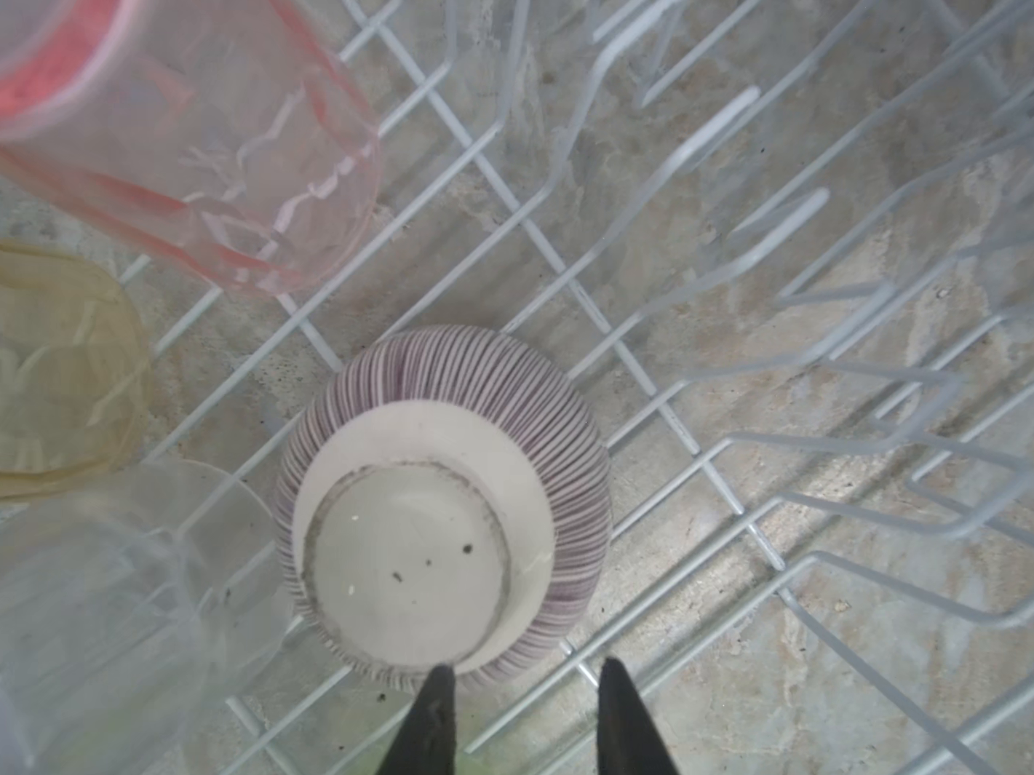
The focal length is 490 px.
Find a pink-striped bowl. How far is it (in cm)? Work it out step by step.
Position in the image: (471, 368)
Opposite edges: (440, 326), (443, 633)
Size in the image = √((443 - 440)² + (633 - 326)²) = 307 px
Physical size ≈ 7.1 cm
Depth = focal length · physical size / size in the image = 490 · 7.1 / 307 = 11.3 cm
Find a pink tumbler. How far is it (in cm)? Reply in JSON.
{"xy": [145, 89], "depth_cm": 8.9}
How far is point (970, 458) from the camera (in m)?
0.193
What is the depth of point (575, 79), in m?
0.187
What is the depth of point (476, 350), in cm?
12.8
